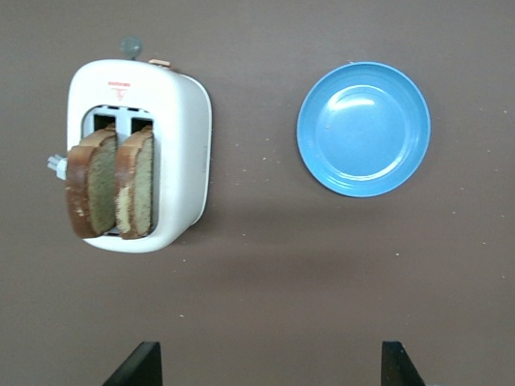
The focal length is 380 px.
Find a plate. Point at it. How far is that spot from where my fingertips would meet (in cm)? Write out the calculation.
Where the fingertips would meet: at (273, 350), depth ≈ 16.4 cm
Plate: at (363, 119), depth ≈ 57.0 cm
Ahead = object depth - fingertip depth = 57.0 - 16.4 = 40.6 cm
Right of the fingertips ≈ 11.2 cm
Down from the fingertips ≈ -19.8 cm
Total distance = sqrt(ahead^2 + right^2 + down^2) = sqrt(40.6^2 + 11.2^2 + (-19.8)^2) = 46.5 cm
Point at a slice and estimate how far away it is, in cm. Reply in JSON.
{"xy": [135, 155], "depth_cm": 35.9}
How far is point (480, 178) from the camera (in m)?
0.602
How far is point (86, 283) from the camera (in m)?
0.624
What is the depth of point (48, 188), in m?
0.587
